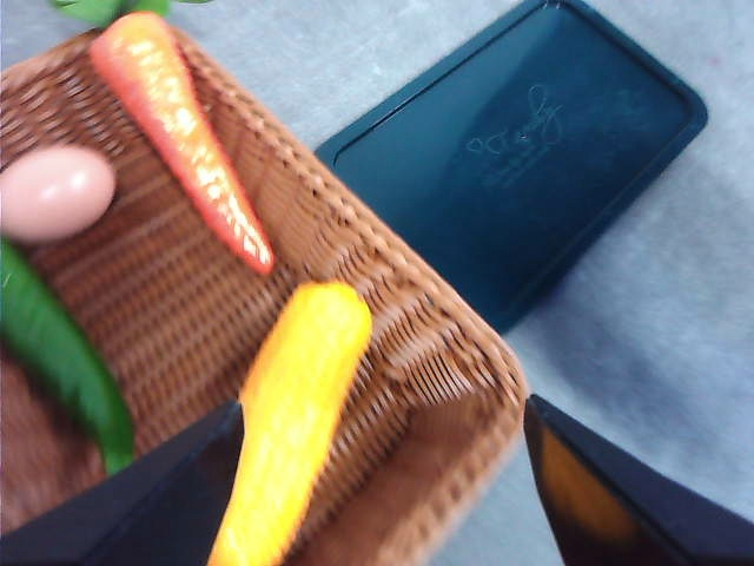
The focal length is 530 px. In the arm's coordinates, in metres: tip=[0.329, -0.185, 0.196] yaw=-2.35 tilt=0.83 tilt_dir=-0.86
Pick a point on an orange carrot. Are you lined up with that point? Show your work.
Orange carrot: at (183, 130)
Going straight down, the gripper lands at: (364, 486)
Offset right in the picture ~ -0.096 m
Offset up in the picture ~ 0.164 m
Picture right, in the arm's axes = (cos(yaw), sin(yaw)) = (cos(-2.35), sin(-2.35)) = (-0.703, -0.711)
Picture up, in the arm's axes = (-sin(yaw), cos(yaw)) = (0.711, -0.703)
Move = offset right * picture right + offset up * picture up = -0.096 * (-0.703, -0.711) + 0.164 * (0.711, -0.703) = (0.184, -0.047) m
Goal = tip + move = (0.329, -0.185) + (0.184, -0.047) = (0.513, -0.232) m
Length of the move = sqrt(0.184**2 + (-0.047)**2) = 0.190 m
Lined up (within 0.02 m)? 0.190 >= 0.02, so no
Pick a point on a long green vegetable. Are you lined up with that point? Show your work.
Long green vegetable: at (59, 364)
Going straight down, the gripper lands at: (364, 486)
Offset right in the picture ~ -0.140 m
Offset up in the picture ~ 0.049 m
Picture right, in the arm's axes = (cos(yaw), sin(yaw)) = (cos(-2.35), sin(-2.35)) = (-0.703, -0.711)
Picture up, in the arm's axes = (-sin(yaw), cos(yaw)) = (0.711, -0.703)
Move = offset right * picture right + offset up * picture up = -0.140 * (-0.703, -0.711) + 0.049 * (0.711, -0.703) = (0.133, 0.065) m
Goal = tip + move = (0.329, -0.185) + (0.133, 0.065) = (0.462, -0.120) m
Length of the move = sqrt(0.133**2 + 0.065**2) = 0.148 m
Lined up (within 0.02 m)? 0.148 >= 0.02, so no
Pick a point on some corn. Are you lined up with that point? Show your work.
Corn: at (296, 413)
Going straight down, the gripper lands at: (364, 486)
Offset right in the picture ~ -0.031 m
Offset up in the picture ~ 0.026 m
Picture right, in the arm's axes = (cos(yaw), sin(yaw)) = (cos(-2.35), sin(-2.35)) = (-0.703, -0.711)
Picture up, in the arm's axes = (-sin(yaw), cos(yaw)) = (0.711, -0.703)
Move = offset right * picture right + offset up * picture up = -0.031 * (-0.703, -0.711) + 0.026 * (0.711, -0.703) = (0.040, 0.004) m
Goal = tip + move = (0.329, -0.185) + (0.040, 0.004) = (0.369, -0.181) m
Length of the move = sqrt(0.040**2 + 0.004**2) = 0.040 m
Lined up (within 0.02 m)? 0.040 >= 0.02, so no
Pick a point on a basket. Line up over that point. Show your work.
Basket: at (437, 355)
Going straight down, the gripper lands at: (364, 486)
Offset right in the picture ~ 0.035 m
Offset up in the picture ~ 0.058 m
Picture right, in the arm's axes = (cos(yaw), sin(yaw)) = (cos(-2.35), sin(-2.35)) = (-0.703, -0.711)
Picture up, in the arm's axes = (-sin(yaw), cos(yaw)) = (0.711, -0.703)
Move = offset right * picture right + offset up * picture up = 0.035 * (-0.703, -0.711) + 0.058 * (0.711, -0.703) = (0.017, -0.066) m
Goal = tip + move = (0.329, -0.185) + (0.017, -0.066) = (0.346, -0.251) m
Length of the move = sqrt(0.017**2 + (-0.066)**2) = 0.068 m
Lined up before moving (within 0.02 m)? 0.068 >= 0.02, so no
